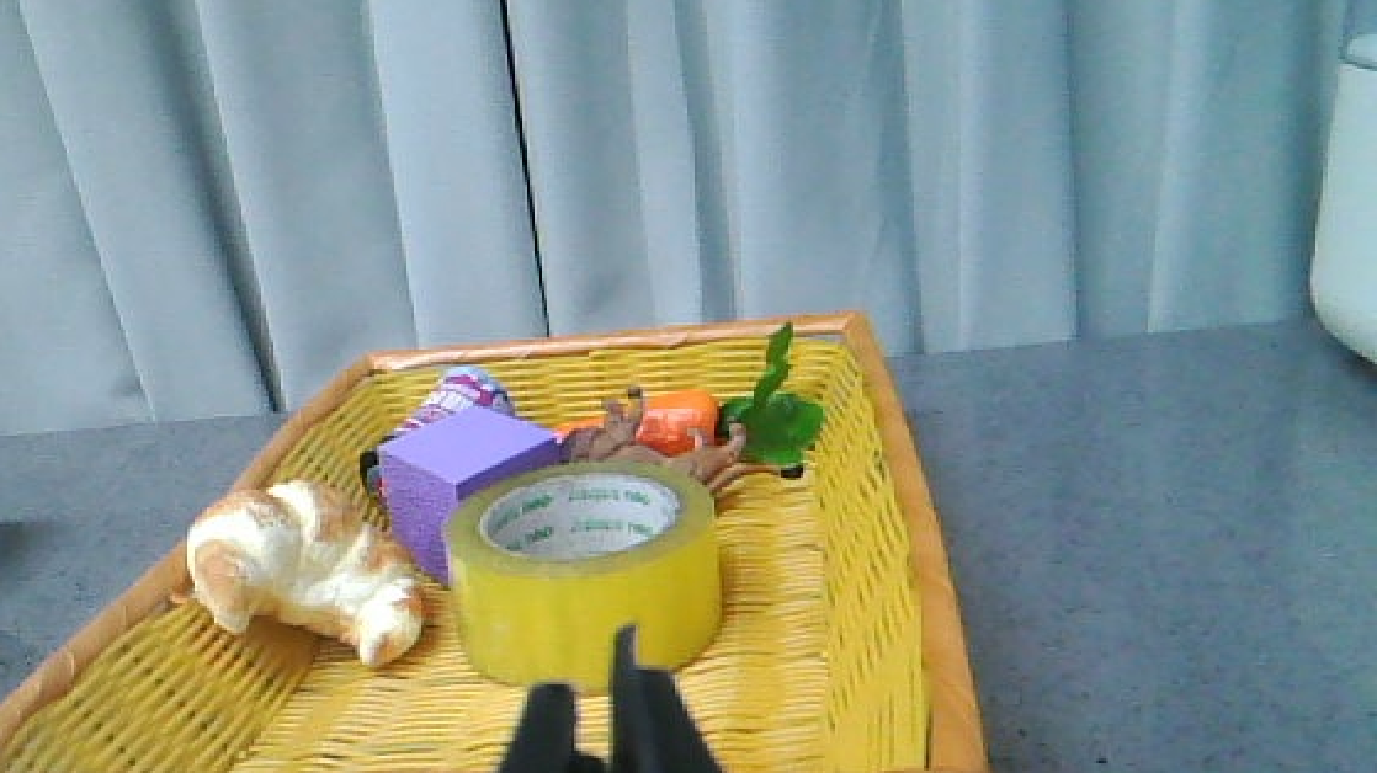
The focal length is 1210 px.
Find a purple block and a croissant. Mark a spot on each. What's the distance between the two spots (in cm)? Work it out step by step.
Purple block: at (461, 476), depth ~ 51.8 cm
Croissant: at (306, 569), depth ~ 48.7 cm
Difference in the image plane ~ 6.9 cm
Depth difference = 51.8 - 48.7 = 3.1 cm
Distance = sqrt(difference in the image plane**2 + depth difference**2) = sqrt(6.9**2 + 3.1**2) = 7.6 cm
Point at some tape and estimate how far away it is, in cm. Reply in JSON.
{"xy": [585, 569], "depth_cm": 44.6}
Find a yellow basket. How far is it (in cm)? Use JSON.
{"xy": [885, 518], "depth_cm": 44.3}
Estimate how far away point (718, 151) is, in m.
0.75
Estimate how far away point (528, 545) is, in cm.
52.4
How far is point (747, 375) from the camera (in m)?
0.64
